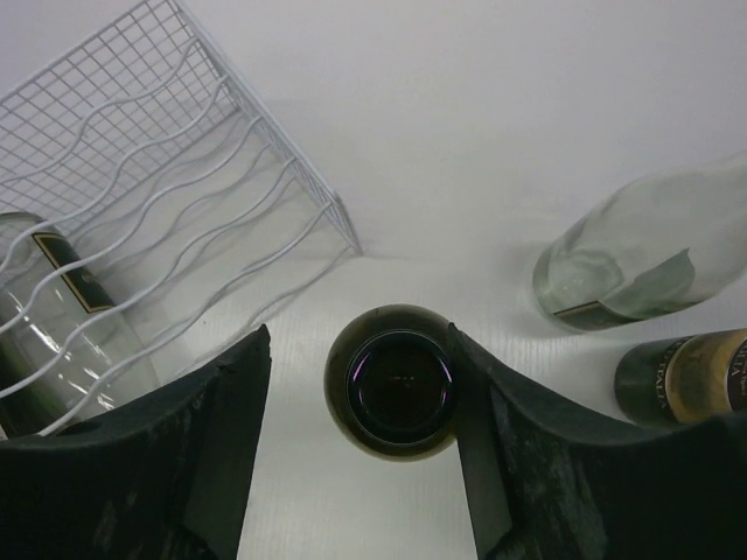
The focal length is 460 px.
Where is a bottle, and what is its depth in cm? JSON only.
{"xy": [662, 245], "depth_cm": 22.9}
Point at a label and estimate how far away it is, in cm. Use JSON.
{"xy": [55, 247], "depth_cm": 36.3}
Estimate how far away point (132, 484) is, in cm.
6.5
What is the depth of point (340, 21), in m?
0.474
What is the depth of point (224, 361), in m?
0.118
